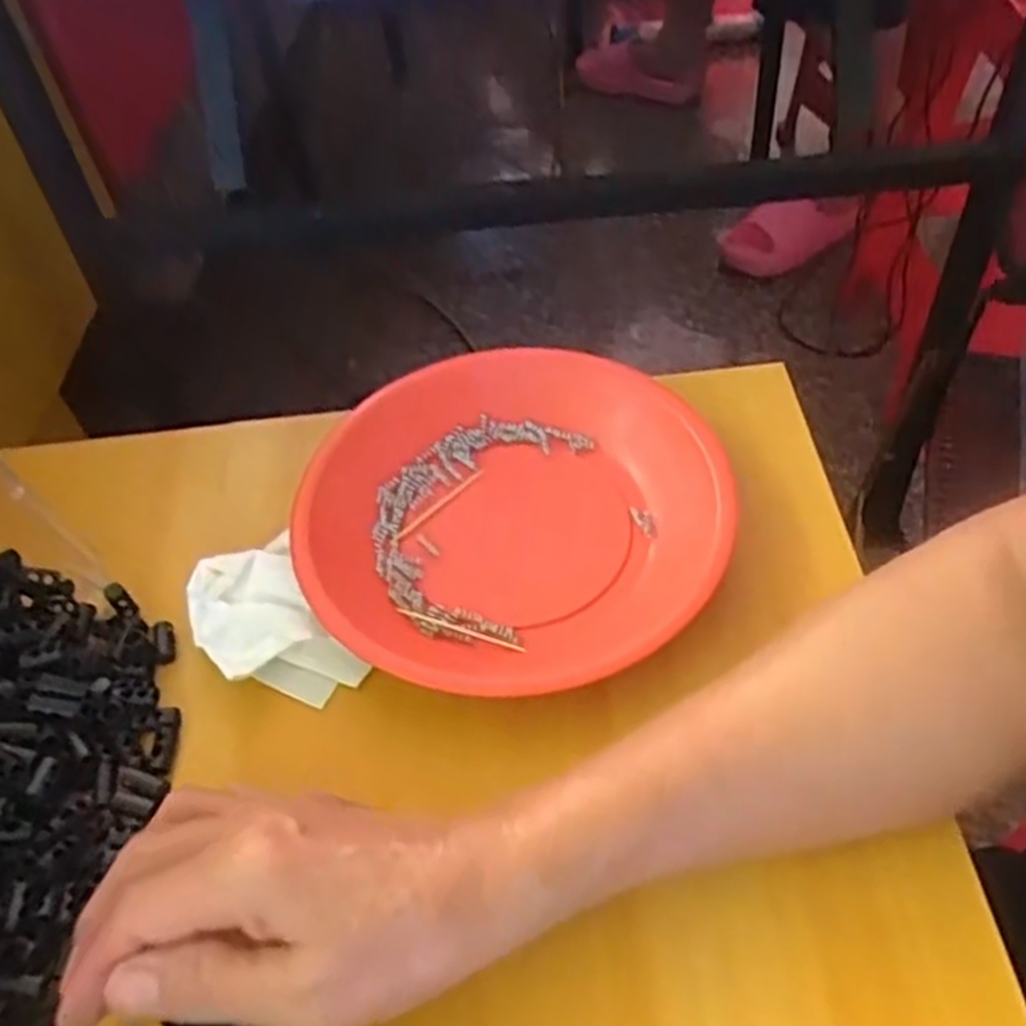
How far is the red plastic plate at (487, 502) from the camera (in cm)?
44.4
